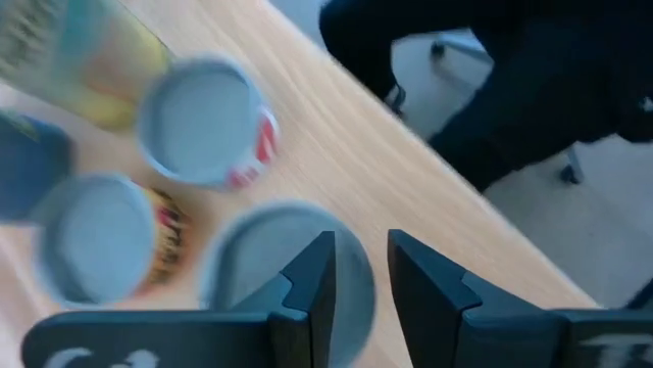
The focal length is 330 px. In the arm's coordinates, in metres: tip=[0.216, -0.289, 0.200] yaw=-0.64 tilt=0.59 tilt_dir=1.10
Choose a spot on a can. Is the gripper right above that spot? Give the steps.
Can: pixel (207, 128)
Going straight down, the gripper lands at: (363, 251)
Gap right in the image ≈ -0.076 m
Gap up in the image ≈ 0.060 m
Image right, in the arm's axes = (cos(yaw), sin(yaw)) = (cos(-0.64), sin(-0.64)) = (0.802, -0.597)
Image up, in the arm's axes = (-sin(yaw), cos(yaw)) = (0.597, 0.802)
Move = gap right × image right + gap up × image up = -0.076 × (0.802, -0.597) + 0.060 × (0.597, 0.802) = (-0.025, 0.093) m
Target = tip + move = (0.216, -0.289) + (-0.025, 0.093) = (0.191, -0.196) m
Length of the move = √((-0.025)² + 0.093²) = 0.096 m
Lined up (within 0.02 m)? 0.096 ≥ 0.02, so no
